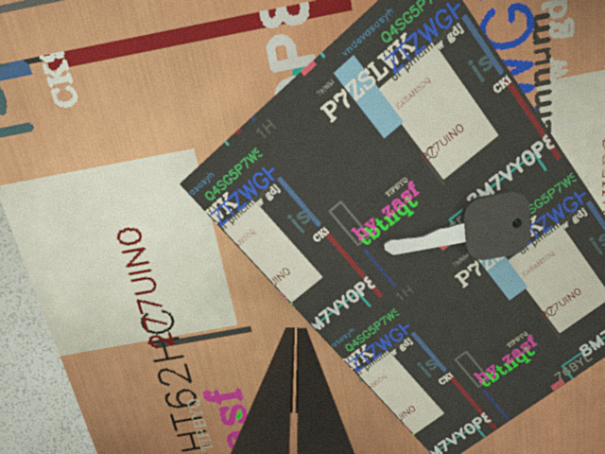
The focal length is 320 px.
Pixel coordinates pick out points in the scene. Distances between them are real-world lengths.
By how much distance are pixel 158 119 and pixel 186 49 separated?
31 mm

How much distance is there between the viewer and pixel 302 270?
13.4 cm

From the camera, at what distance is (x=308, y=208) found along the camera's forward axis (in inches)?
5.07

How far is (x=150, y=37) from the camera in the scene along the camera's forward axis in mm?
131

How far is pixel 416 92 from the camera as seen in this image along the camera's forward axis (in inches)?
4.73

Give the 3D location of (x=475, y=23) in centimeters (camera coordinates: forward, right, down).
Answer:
(11.6, 6.3, -7.4)

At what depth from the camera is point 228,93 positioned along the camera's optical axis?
0.14 meters

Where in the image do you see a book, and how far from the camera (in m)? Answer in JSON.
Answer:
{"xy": [412, 172], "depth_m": 0.126}

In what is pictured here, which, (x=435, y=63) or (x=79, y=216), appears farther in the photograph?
(x=79, y=216)

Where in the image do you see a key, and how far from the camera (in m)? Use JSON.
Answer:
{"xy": [479, 229], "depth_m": 0.128}

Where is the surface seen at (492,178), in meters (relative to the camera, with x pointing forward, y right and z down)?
(0.127, 0.076, -0.019)

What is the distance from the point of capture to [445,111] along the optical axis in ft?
0.40

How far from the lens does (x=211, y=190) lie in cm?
12.7

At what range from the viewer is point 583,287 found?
137 millimetres

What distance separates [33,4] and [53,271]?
113mm

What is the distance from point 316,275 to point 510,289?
0.08 meters

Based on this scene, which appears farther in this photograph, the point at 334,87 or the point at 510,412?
the point at 510,412

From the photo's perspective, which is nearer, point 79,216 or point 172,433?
point 79,216

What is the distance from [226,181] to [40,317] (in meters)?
0.12
